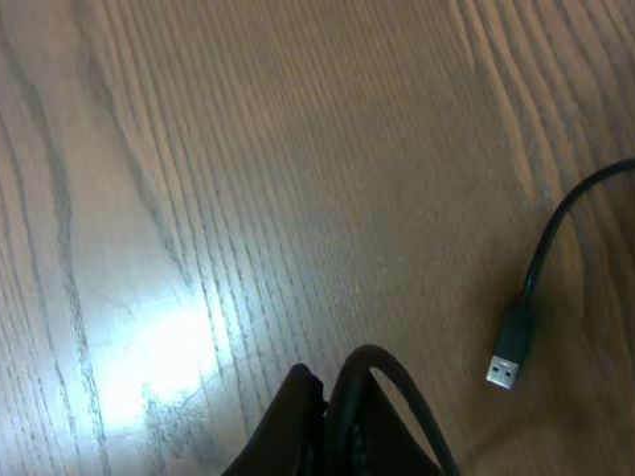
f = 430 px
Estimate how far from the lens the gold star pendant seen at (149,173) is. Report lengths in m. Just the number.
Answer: no gold star pendant in this image
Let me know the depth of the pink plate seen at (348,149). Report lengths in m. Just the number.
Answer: no pink plate visible
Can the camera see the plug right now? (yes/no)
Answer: yes
